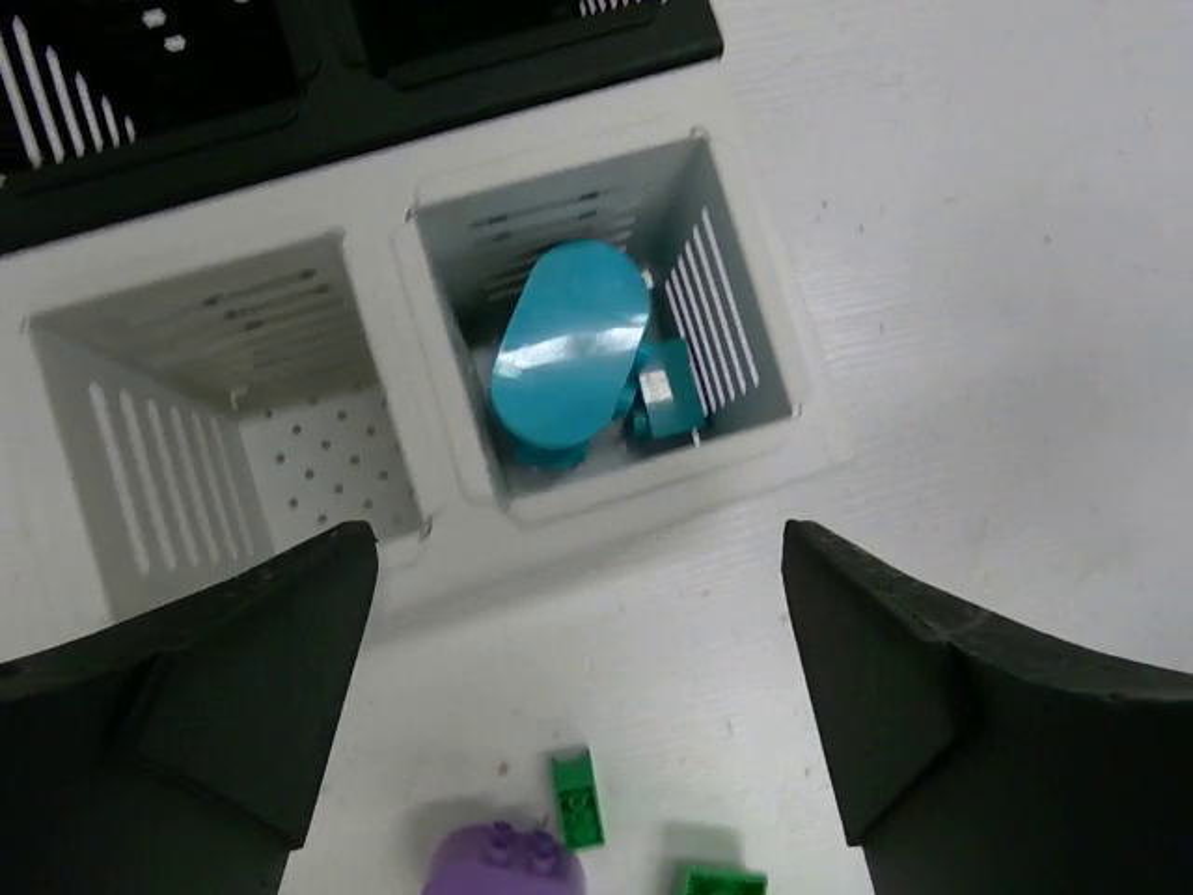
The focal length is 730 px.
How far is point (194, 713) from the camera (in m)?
0.09
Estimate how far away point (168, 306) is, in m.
0.18
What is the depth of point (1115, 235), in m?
0.32
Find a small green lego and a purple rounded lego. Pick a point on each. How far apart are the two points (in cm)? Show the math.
Small green lego: at (573, 778), depth: about 27.8 cm
Purple rounded lego: at (494, 858), depth: about 26.3 cm
Offset across the image: about 3.6 cm
Depth offset = 27.8 - 26.3 = 1.5 cm
Total distance = sqrt(offset across the image^2 + depth offset^2) = sqrt(3.6^2 + 1.5^2) = 3.9 cm
